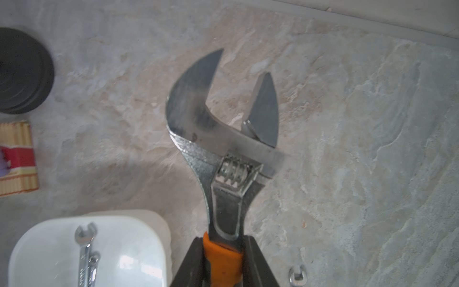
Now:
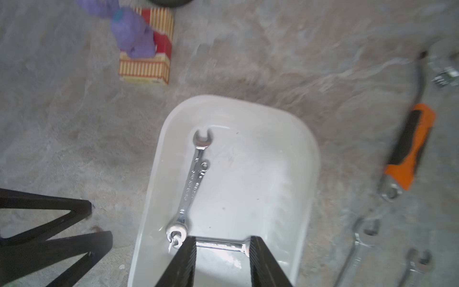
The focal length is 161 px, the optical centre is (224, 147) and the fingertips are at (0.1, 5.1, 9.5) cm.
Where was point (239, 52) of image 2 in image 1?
[103, 140]
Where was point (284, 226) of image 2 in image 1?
out of view
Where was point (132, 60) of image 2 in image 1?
out of view
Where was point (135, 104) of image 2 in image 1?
[9, 217]
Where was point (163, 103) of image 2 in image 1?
[38, 208]
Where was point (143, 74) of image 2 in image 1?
[0, 193]
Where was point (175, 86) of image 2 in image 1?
[47, 188]
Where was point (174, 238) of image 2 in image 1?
out of view
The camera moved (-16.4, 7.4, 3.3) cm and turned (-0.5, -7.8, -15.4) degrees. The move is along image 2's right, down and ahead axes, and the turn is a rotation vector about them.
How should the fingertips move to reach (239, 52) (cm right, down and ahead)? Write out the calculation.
Same point in image 1: (103, 140)
Lens distortion: small
Without the rotation = (103, 140) rotated by (0.5, 7.8, 15.4) degrees = (140, 113)
Parallax in x = 140 - 239 = -99 px
Pixels from centre = 140 - 224 = -84 px
Depth = (focal length * move right - pixels from centre * move ahead) / parallax = (161 * (-16.4) - (-84) * 3.3) / (-99) = (-2640.4 - (-277.2)) / (-99) = -2363.2 / (-99) = 23.9 cm
Right of the camera: about 2.2 cm
Down from the camera: about -13.3 cm
From the fingertips = (right, down, depth) - fingertips = (2.2, -13.3, 23.9) - (0.1, 5.1, 9.5) = (2.1, -18.4, 14.4) cm
Between the fingers? no
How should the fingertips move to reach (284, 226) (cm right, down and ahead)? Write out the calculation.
Same point in image 1: out of view, so can't triangulate
Depth by eye: about 22.1 cm
Right of the camera: about 8.2 cm
Down from the camera: about 10.0 cm
From the fingertips = (right, down, depth) - fingertips = (8.2, 10.0, 22.1) - (0.1, 5.1, 9.5) = (8.1, 4.9, 12.6) cm
Between the fingers? no
